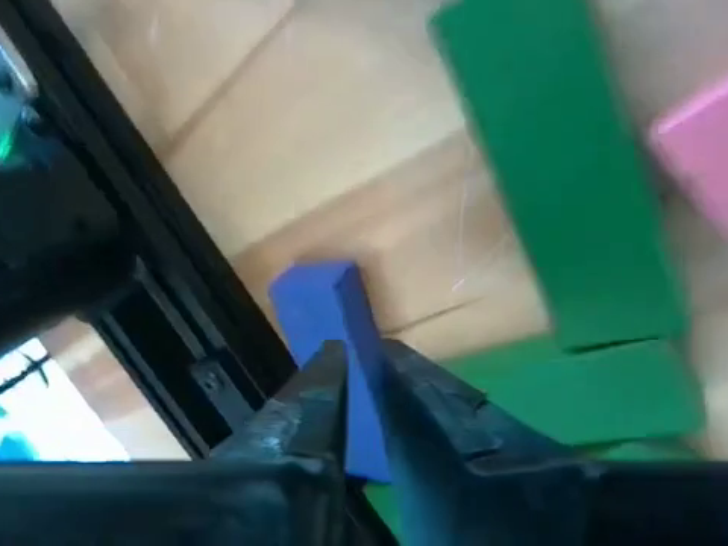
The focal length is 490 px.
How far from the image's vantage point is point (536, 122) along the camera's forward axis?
0.309ft

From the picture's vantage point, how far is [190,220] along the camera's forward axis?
16.2 cm

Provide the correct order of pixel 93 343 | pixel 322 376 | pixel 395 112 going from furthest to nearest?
pixel 93 343, pixel 395 112, pixel 322 376

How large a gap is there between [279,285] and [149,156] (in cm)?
6.4

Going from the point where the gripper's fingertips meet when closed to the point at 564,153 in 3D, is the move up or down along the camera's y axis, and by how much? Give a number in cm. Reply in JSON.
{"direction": "up", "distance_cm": 4.2}

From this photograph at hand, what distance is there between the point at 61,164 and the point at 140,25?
51 mm

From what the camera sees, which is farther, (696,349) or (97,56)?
(97,56)

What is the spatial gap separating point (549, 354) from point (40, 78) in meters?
0.17

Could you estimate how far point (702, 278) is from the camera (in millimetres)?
104

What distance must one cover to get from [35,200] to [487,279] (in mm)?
122

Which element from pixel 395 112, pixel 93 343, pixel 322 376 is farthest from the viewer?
pixel 93 343

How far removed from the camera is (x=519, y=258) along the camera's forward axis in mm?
118

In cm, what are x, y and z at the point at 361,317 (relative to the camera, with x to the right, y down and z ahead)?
(-0.1, 1.3, 14.3)

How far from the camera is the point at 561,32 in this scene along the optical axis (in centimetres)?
8.6

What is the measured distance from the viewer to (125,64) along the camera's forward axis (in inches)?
5.82

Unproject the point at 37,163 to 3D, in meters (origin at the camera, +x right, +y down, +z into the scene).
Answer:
(-0.110, -0.037, 0.155)

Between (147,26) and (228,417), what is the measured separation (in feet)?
0.42

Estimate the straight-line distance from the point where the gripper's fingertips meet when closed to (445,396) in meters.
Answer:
0.04

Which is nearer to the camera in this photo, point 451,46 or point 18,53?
point 451,46

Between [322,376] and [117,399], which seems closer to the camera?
[322,376]

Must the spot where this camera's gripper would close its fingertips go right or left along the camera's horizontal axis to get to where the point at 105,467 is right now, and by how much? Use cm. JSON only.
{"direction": "left", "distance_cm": 1.9}

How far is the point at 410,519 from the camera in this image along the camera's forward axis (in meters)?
0.08

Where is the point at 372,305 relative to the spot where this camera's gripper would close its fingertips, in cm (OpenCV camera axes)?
(0.1, -1.1, 3.5)

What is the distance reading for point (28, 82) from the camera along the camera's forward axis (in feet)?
0.46

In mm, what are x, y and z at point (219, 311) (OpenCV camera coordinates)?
(-49, 13, 162)

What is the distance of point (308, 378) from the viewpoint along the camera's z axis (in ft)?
0.27

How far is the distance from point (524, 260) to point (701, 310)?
0.118 feet
